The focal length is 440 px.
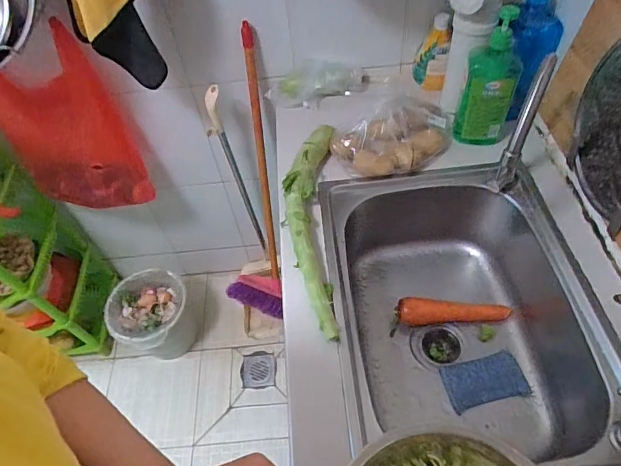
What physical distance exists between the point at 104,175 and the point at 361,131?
64.1cm

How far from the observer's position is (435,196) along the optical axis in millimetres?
916

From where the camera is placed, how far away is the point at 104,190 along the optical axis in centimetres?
109.7

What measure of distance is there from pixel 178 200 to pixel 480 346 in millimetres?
923

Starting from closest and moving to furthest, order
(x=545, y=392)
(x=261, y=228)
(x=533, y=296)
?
(x=545, y=392) < (x=533, y=296) < (x=261, y=228)

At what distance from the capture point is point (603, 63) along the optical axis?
0.682 metres

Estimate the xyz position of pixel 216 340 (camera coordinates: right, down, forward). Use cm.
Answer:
(-31.9, 36.5, 149.9)

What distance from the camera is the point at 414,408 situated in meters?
0.791

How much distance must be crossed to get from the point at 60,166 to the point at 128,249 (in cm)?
50.5

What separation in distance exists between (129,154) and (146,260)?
0.599 metres

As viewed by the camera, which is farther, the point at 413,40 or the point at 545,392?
the point at 413,40

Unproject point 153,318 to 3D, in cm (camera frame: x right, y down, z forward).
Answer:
(-47.8, 26.0, 134.3)

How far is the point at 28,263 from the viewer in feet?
3.880

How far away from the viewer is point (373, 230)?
0.946 m

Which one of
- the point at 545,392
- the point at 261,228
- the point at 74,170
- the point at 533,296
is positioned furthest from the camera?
the point at 261,228

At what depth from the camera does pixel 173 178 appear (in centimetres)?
126.2

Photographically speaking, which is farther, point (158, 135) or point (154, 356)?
point (154, 356)

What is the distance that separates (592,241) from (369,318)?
1.393ft

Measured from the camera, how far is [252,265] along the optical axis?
5.207ft

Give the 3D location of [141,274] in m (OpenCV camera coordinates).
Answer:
(-0.537, 0.133, 1.401)

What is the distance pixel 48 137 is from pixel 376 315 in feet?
2.782

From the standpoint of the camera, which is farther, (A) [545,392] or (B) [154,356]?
(B) [154,356]

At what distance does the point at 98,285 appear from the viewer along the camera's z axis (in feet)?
5.275
